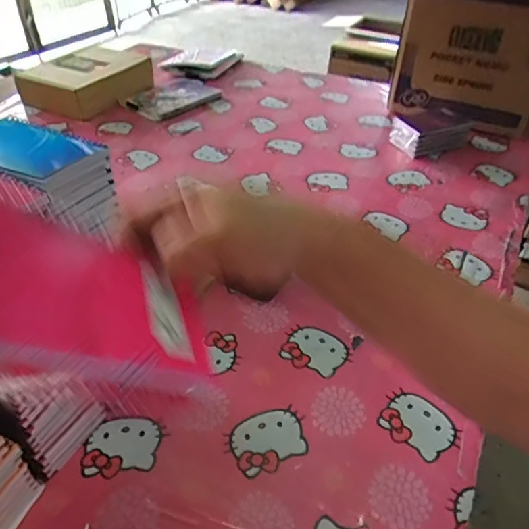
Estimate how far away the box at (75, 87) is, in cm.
122.0
